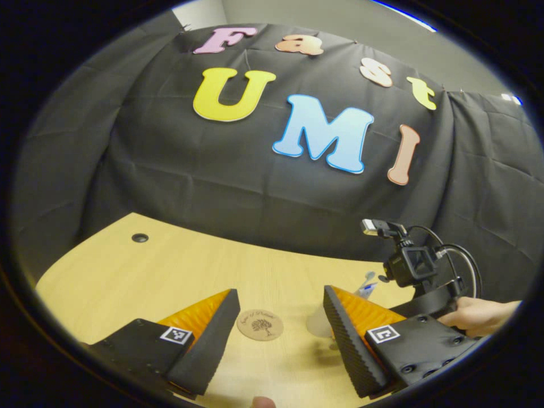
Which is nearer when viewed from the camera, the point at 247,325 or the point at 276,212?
the point at 247,325

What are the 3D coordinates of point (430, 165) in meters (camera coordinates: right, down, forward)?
(0.893, -0.264, 0.710)

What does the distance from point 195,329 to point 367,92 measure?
1115 millimetres

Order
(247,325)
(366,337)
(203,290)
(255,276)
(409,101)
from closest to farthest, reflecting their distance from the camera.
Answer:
1. (366,337)
2. (247,325)
3. (203,290)
4. (255,276)
5. (409,101)

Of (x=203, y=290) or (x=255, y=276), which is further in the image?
(x=255, y=276)

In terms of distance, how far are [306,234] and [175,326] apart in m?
0.816

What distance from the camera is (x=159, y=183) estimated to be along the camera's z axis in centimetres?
76.0

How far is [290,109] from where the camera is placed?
72.6 centimetres

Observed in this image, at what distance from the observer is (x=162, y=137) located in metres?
0.701

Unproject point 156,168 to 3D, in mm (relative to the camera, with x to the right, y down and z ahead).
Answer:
(-561, -198, 739)

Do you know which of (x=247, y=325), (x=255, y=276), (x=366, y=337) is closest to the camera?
(x=366, y=337)

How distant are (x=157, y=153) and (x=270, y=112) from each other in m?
0.576

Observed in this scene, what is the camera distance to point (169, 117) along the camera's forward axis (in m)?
0.677

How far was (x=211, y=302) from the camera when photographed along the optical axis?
0.352 feet

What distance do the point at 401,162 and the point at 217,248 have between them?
0.957 metres

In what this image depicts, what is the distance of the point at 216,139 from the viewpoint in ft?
2.414

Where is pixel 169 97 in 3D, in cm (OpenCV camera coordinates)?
(-51.6, -60.4, 64.3)

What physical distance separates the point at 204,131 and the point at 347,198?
75.2cm

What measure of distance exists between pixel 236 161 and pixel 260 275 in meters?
0.540

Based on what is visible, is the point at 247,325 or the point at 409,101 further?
the point at 409,101

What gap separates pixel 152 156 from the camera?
28.32 inches

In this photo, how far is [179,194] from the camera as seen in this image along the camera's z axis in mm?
785

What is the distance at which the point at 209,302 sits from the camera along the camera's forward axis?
10.8 centimetres
